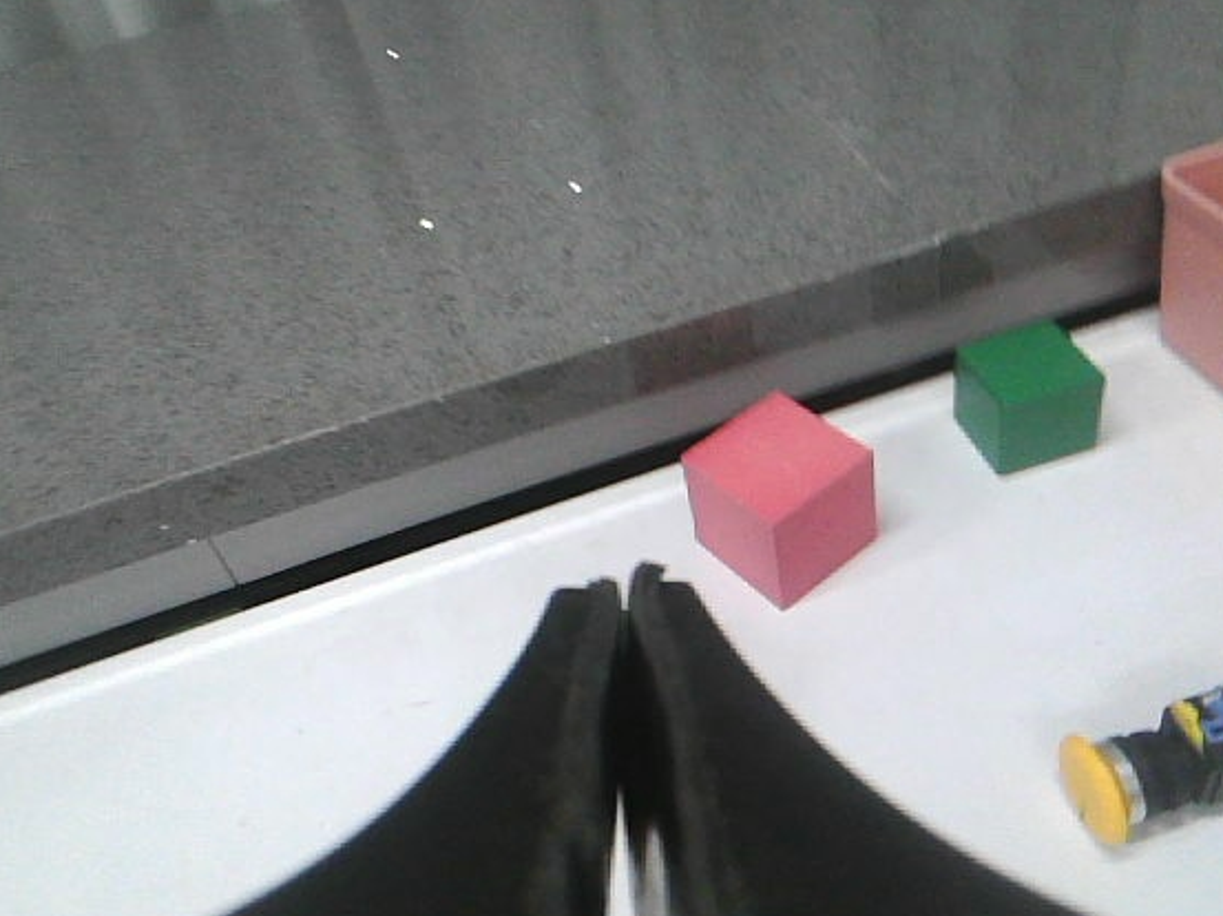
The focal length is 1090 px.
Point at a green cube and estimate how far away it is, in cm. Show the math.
Pixel: (1027, 386)
Edges: (956, 418), (1099, 373)
Span in pixels = √((1099 - 956)² + (418 - 373)²) = 150 px
Physical span ≈ 7.1 cm
Depth = focal length · physical span / span in pixels = 1090 · 7.1 / 150 = 51.6 cm
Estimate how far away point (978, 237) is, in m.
0.512
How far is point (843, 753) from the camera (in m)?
0.436
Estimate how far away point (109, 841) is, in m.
0.464
